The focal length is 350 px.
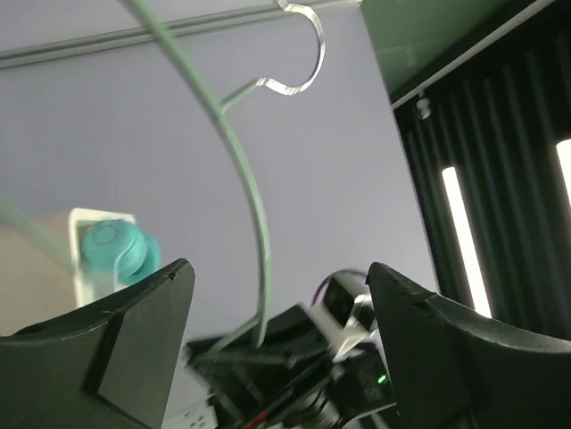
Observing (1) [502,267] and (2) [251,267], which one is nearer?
(2) [251,267]

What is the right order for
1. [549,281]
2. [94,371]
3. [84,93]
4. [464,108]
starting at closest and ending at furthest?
1. [94,371]
2. [84,93]
3. [549,281]
4. [464,108]

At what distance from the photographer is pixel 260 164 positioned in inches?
34.45

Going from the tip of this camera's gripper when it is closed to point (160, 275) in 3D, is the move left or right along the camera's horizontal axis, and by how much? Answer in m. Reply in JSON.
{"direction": "left", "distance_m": 0.039}

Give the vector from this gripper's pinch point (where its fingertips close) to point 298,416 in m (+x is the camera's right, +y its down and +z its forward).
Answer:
(0.013, 0.168, 0.176)

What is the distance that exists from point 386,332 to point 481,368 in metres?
0.061

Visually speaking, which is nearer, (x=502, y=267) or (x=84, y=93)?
(x=84, y=93)

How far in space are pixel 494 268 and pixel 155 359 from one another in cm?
292.7

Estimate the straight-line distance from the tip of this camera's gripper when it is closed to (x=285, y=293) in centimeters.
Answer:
75.1

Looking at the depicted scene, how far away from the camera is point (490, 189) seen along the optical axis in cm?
236.6

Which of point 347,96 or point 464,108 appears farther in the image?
point 464,108

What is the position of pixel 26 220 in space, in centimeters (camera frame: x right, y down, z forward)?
(-29.0, 0.3, 38.3)

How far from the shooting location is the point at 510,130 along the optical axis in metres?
2.120

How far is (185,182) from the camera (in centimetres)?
84.8

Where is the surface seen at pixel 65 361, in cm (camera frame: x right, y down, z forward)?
(-4.0, 2.6, 6.2)

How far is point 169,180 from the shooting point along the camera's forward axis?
0.842 metres

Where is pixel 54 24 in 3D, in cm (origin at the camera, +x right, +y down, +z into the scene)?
(-49.2, -40.9, 72.9)

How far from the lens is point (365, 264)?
907 millimetres

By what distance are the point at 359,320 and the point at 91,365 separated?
0.285 meters

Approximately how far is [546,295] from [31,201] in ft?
8.993

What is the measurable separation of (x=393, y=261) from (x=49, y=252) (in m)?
0.766

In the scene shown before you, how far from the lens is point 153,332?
0.102 meters

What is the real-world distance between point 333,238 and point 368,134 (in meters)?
0.290

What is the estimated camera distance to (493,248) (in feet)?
8.221

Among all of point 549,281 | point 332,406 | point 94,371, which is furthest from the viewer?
point 549,281

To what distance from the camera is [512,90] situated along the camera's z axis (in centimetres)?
203.4

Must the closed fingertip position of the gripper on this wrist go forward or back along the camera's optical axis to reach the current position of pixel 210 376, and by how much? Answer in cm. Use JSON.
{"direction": "forward", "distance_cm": 11.4}
